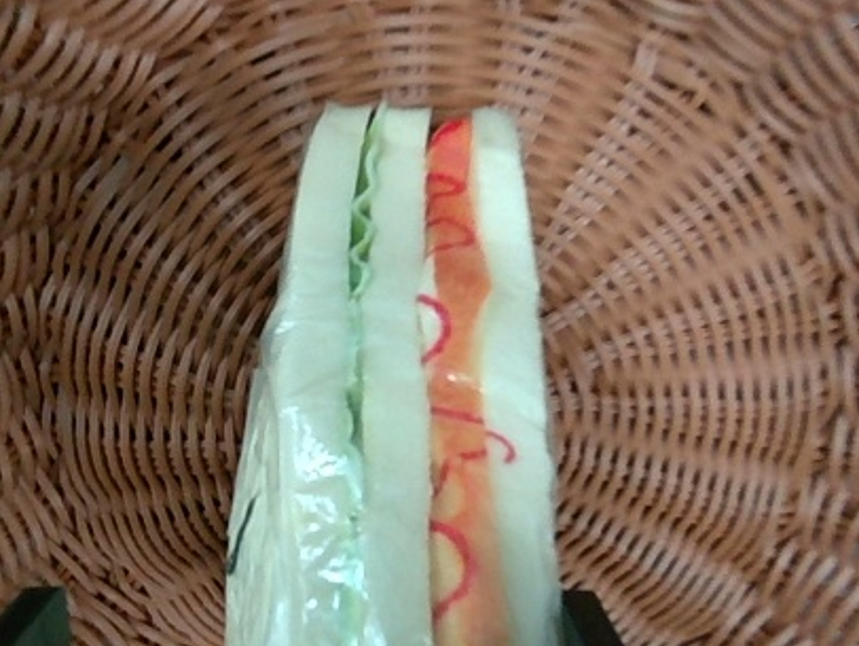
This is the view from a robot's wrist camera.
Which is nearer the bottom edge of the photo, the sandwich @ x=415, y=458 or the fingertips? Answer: The fingertips
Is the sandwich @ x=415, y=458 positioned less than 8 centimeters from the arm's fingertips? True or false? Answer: True
